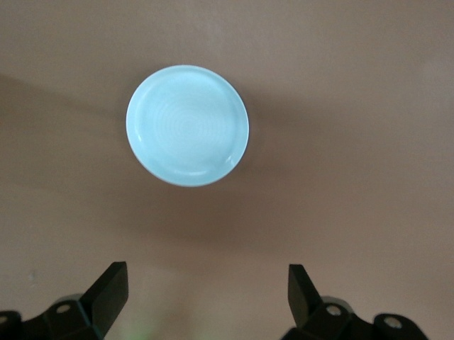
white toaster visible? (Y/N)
N
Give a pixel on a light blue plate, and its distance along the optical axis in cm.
column 187, row 125, 42.9 cm
